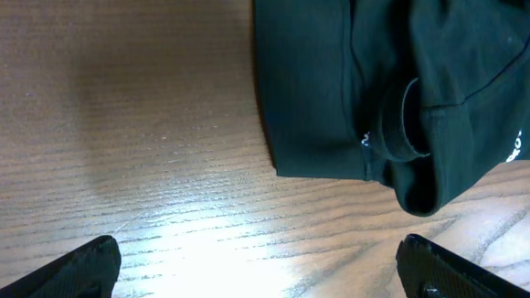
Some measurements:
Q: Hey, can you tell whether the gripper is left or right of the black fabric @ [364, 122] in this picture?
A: left
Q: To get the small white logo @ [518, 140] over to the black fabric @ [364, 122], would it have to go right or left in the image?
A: left
